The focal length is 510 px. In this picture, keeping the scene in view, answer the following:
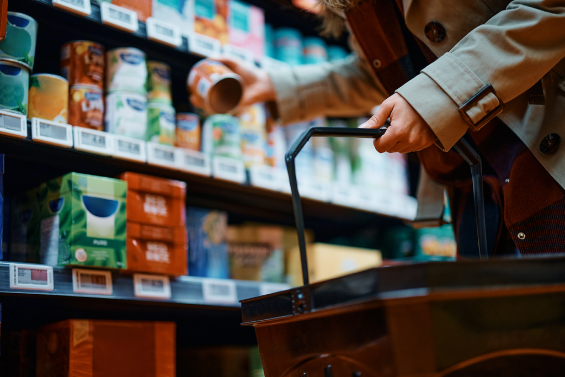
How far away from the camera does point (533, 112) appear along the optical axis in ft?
3.49

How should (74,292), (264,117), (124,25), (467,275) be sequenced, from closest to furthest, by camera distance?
(467,275), (74,292), (124,25), (264,117)

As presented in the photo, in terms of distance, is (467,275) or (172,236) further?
(172,236)

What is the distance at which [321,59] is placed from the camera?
2191mm

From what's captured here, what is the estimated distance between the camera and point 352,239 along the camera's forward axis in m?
2.47

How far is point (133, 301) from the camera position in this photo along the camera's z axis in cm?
135

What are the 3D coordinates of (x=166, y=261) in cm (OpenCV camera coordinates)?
(-32, 21, 144)

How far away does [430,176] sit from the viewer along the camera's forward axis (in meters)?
1.32

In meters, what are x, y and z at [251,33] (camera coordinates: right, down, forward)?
(-0.11, -0.58, 1.92)

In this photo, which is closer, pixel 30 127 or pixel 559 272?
pixel 559 272

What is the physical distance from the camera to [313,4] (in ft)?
4.82

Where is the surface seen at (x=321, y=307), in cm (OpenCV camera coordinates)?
(6, 17, 72)

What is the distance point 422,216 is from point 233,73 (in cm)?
73

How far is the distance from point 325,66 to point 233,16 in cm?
43

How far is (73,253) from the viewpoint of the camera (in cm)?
124

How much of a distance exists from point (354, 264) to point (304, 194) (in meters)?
0.38

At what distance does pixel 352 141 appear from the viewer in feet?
7.29

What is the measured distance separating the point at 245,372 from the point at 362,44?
1.13 m

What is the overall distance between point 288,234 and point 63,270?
947mm

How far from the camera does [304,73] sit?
1.70 meters

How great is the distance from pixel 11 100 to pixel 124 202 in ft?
1.20

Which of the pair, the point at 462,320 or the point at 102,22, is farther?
the point at 102,22

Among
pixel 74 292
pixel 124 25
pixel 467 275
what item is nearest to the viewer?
pixel 467 275
